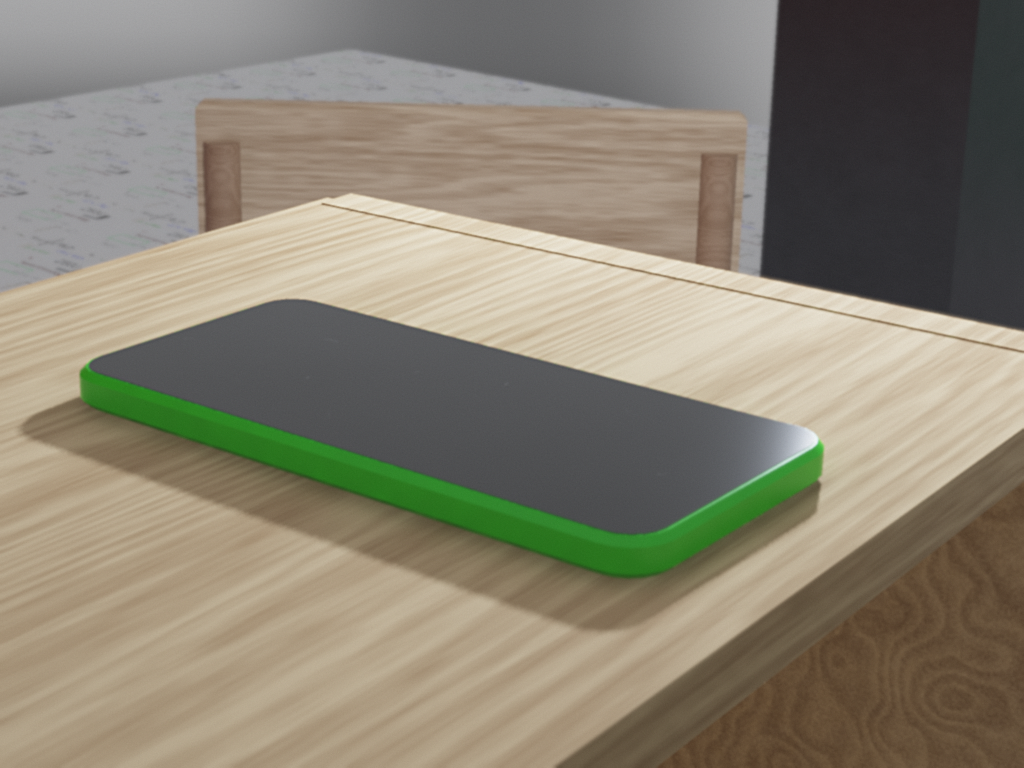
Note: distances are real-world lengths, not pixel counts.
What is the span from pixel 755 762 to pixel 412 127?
1039mm

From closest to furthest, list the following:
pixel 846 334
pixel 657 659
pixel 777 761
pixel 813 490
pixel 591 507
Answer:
1. pixel 657 659
2. pixel 591 507
3. pixel 813 490
4. pixel 846 334
5. pixel 777 761

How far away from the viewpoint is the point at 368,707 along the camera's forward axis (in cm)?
30.2

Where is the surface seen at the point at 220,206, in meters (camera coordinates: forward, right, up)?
(1.541, -0.223, 0.136)

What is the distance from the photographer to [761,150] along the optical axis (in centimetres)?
525.6

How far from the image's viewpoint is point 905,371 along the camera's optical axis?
45.5 centimetres

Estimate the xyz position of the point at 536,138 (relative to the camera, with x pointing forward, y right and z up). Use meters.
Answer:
(1.533, 0.019, 0.187)

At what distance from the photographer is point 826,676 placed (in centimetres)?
52.5

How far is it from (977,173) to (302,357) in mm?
3120

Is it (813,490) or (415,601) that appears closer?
(415,601)

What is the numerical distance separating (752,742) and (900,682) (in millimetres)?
51

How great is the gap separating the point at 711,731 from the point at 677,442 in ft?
0.614

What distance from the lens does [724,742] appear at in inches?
21.67

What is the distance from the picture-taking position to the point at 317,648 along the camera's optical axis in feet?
1.049

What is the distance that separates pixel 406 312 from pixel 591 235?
3.538ft

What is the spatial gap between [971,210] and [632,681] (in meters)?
3.229

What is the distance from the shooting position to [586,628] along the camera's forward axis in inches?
12.94

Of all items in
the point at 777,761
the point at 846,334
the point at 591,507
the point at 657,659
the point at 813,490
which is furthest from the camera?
the point at 777,761

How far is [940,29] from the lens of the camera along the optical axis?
3338 millimetres

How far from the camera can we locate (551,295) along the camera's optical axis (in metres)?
0.504

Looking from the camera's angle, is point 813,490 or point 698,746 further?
point 698,746

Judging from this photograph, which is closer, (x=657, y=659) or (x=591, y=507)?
(x=657, y=659)

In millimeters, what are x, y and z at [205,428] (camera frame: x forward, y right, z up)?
(398, -61, -9)
